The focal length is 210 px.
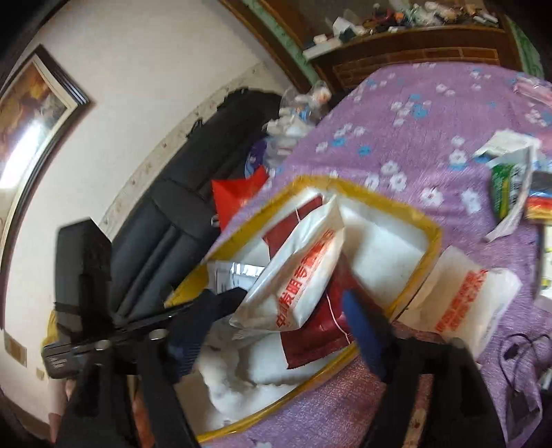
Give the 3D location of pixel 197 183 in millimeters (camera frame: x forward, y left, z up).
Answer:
(1019, 425, 267)

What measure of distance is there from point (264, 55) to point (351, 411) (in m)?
1.859

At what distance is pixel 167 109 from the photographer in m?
1.009

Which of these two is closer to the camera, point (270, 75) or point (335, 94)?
point (335, 94)

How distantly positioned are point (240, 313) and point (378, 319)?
0.081 meters

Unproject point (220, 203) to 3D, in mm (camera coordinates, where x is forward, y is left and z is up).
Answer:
(765, 221, 119)

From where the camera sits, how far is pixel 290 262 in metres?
0.137

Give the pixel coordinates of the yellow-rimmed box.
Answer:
[432, 237]

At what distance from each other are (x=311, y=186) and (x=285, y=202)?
40mm

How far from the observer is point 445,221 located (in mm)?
136

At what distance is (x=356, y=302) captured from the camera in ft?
0.312

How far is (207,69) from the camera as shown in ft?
3.486

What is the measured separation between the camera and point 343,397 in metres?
0.113

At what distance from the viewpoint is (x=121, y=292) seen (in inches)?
34.79

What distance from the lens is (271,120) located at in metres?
1.114

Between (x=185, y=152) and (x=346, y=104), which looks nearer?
(x=346, y=104)

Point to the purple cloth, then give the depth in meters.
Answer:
[414,137], 0.219 meters

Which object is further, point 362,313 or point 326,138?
point 326,138

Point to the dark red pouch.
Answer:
(310, 334)

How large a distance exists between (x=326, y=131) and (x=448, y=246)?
299 mm
